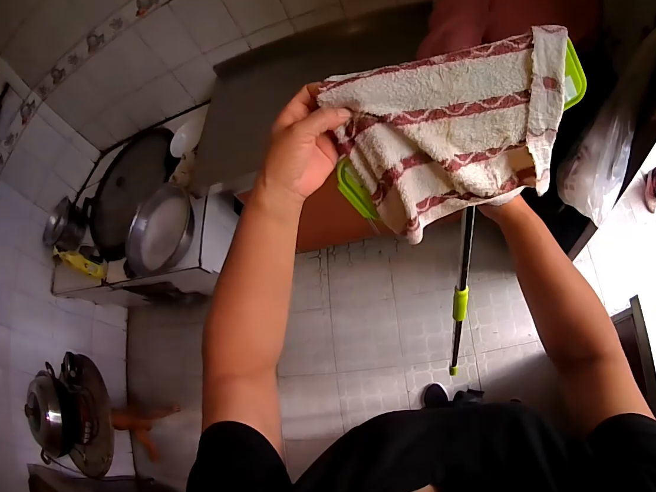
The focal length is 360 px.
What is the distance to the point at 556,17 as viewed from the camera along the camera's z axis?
20.41 inches

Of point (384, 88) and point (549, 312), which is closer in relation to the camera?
point (384, 88)

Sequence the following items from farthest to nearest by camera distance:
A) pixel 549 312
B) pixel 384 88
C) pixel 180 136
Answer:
1. pixel 180 136
2. pixel 549 312
3. pixel 384 88

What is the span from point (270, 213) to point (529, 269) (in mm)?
286

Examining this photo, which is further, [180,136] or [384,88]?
[180,136]

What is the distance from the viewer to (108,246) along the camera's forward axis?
59.23 inches

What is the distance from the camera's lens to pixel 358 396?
1.49 m

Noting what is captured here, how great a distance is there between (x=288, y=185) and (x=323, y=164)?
47 millimetres

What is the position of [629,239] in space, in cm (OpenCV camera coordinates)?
(136.0, -1.7, 123.3)

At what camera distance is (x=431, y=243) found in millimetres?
1669

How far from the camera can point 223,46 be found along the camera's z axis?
130.2 cm

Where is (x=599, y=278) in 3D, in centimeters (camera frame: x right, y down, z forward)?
(115.6, 15.9, 124.0)

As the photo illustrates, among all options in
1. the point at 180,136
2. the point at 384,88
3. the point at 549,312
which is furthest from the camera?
the point at 180,136

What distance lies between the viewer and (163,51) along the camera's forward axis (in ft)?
4.17

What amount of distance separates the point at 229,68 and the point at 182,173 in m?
0.52

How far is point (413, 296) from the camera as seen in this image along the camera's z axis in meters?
1.55

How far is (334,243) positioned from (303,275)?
218mm

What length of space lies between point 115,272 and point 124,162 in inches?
24.24

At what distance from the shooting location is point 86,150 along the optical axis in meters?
1.84

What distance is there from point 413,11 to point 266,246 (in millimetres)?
1777

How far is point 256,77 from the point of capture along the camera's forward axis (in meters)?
1.54

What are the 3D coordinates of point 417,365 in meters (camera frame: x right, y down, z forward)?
(0.357, 0.507, 1.432)
